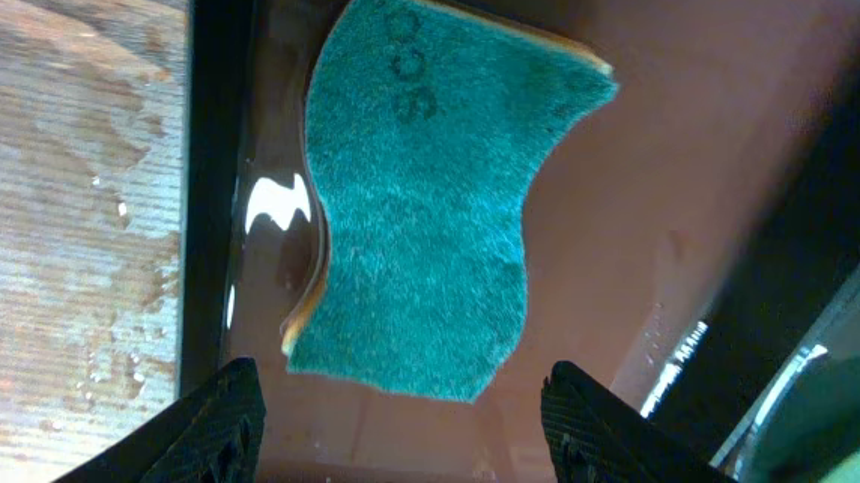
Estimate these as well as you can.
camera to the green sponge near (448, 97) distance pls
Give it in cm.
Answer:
11.8
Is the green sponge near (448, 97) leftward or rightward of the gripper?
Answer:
right
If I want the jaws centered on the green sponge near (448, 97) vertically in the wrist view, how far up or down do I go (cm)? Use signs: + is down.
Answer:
-4.5
